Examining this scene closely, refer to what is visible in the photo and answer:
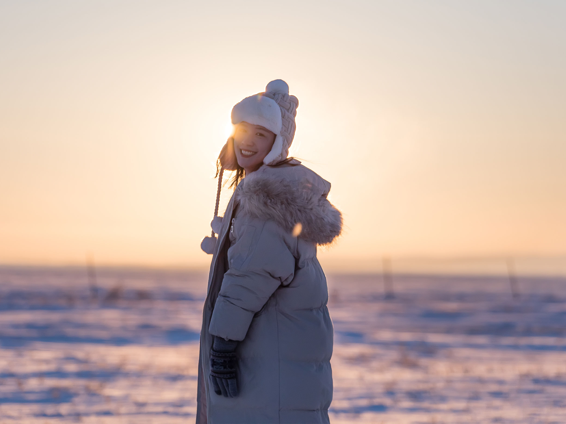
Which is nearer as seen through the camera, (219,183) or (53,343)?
(219,183)

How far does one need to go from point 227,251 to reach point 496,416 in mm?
3889

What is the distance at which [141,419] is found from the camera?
4825 millimetres

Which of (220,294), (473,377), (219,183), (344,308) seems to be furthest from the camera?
(344,308)

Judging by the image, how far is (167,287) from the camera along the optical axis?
3738 centimetres

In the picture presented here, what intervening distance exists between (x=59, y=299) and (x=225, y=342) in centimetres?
2281

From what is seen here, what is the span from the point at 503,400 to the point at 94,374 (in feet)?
13.3

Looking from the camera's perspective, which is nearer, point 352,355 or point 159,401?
point 159,401

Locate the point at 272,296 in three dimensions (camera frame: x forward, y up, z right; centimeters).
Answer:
(210, -28, -3)

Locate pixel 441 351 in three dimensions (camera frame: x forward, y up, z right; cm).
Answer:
(1053, -228, 257)

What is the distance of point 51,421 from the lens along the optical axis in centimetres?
467

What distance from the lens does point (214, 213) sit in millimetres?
2481

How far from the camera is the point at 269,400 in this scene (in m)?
2.06

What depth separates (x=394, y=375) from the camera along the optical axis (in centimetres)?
734

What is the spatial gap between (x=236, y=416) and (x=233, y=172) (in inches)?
37.1

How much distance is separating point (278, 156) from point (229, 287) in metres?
0.54

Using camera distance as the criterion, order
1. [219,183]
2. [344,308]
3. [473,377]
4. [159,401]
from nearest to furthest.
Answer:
[219,183], [159,401], [473,377], [344,308]

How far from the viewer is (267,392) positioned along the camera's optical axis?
2064mm

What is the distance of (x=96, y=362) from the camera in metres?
7.67

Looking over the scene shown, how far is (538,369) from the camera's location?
8107 mm

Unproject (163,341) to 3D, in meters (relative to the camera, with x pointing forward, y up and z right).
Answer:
(10.71, -2.18, -2.00)

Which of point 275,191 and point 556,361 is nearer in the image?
point 275,191

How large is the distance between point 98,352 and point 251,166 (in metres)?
7.24
